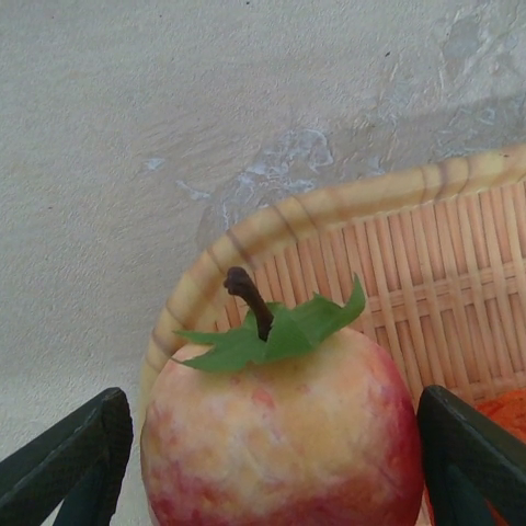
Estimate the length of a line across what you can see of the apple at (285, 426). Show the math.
Physical size ~ 5.2 cm
Endpoints: (144, 426), (416, 426)
Apparent size = 416 - 144 = 272 px
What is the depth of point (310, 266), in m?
0.12
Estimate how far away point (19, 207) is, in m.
0.15
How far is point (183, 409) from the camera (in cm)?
7.6
